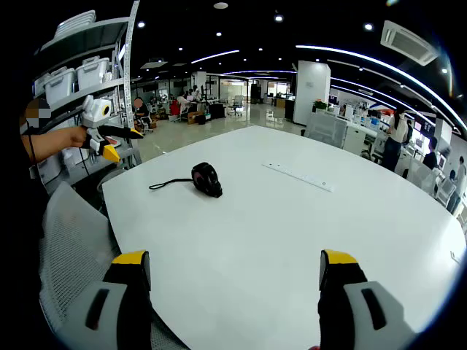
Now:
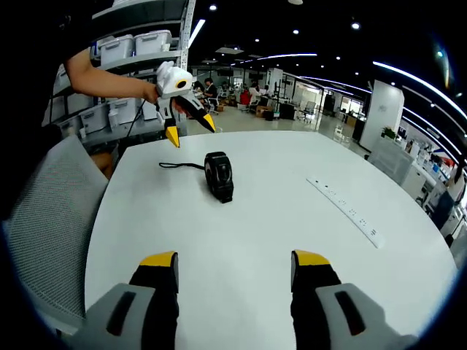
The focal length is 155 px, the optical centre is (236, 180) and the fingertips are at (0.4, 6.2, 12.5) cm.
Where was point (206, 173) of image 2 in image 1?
[196, 182]
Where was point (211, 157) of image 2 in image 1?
[199, 168]
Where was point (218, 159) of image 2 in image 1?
[206, 167]
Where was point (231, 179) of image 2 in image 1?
[217, 179]
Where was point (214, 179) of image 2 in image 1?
[207, 183]
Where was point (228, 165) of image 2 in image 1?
[214, 170]
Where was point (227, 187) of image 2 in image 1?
[217, 186]
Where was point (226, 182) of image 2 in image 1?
[215, 183]
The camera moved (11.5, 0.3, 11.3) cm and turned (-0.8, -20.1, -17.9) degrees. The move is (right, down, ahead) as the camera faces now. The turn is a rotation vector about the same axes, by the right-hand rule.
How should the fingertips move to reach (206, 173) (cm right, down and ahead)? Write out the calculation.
Match in image 1: (196, 182)
Lens distortion: small
With the camera's turn undone = (196, 182) rotated by (0.8, 20.1, 17.9) degrees = (252, 176)
Disparity in x = 252 - 206 = 46 px
Pixels from centre = 252 - 236 = 16 px
Depth = (focal length * move right - pixels from centre * move ahead) / disparity = (155 * 11.5 - 16 * 11.3) / 46 = (1782.5 - 180.8) / 46 = 1601.7 / 46 = 34.8 cm
Right of the camera = (x - centre x) * depth / focal length = (206 - 236) * 34.8 / 155 = -6.7 cm
Down from the camera = (y - centre y) * depth / focal length = (173 - 180) * 34.8 / 155 = -1.6 cm
Offset = (right, down, depth) - fingertips = (-6.7, -1.6, 34.8) - (0.4, 6.2, 12.5) = (-7.1, -7.8, 22.3) cm
Between the fingers? no
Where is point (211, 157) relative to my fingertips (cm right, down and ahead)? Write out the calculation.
Match in image 1: (199, 168)
Lens distortion: small
With the camera's turn undone = (199, 168) rotated by (0.8, 20.1, 17.9) degrees = (259, 164)
Disparity in x = 259 - 211 = 48 px
Pixels from centre = 259 - 236 = 23 px
Depth = (focal length * move right - pixels from centre * move ahead) / disparity = (155 * 11.5 - 23 * 11.3) / 48 = (1782.5 - 259.9) / 48 = 1522.6 / 48 = 31.7 cm
Right of the camera = (x - centre x) * depth / focal length = (211 - 236) * 31.7 / 155 = -5.1 cm
Down from the camera = (y - centre y) * depth / focal length = (157 - 180) * 31.7 / 155 = -4.7 cm
Offset = (right, down, depth) - fingertips = (-5.1, -4.7, 31.7) - (0.4, 6.2, 12.5) = (-5.5, -10.9, 19.2) cm
Between the fingers? no
